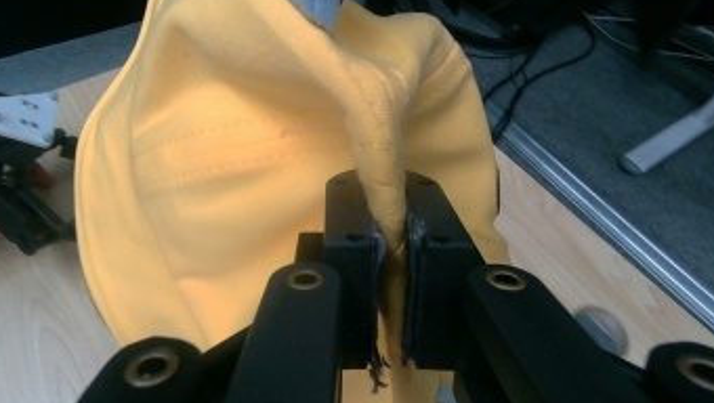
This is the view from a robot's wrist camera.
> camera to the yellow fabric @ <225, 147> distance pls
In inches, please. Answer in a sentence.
The yellow fabric @ <225, 147> sits 5.2 in from the camera.
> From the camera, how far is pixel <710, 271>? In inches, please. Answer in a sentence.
From the viewpoint of this photo, pixel <710, 271> is 47.1 in away.
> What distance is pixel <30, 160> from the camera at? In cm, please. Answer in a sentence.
In camera coordinates, pixel <30, 160> has a depth of 36.1 cm.
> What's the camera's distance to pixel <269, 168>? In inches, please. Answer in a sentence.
Seen from the camera, pixel <269, 168> lies at a depth of 5.1 in.
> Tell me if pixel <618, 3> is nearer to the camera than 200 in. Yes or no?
yes
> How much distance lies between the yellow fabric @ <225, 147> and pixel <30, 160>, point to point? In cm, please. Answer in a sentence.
The yellow fabric @ <225, 147> and pixel <30, 160> sit about 32.7 cm from each other.
